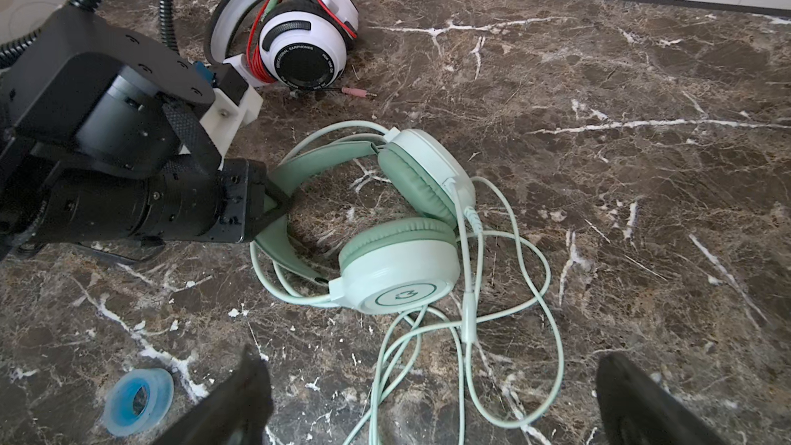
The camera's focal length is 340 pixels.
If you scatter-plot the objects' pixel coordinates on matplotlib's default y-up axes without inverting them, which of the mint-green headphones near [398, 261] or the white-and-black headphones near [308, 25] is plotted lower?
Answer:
the white-and-black headphones
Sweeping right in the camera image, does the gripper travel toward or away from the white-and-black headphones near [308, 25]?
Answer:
away from
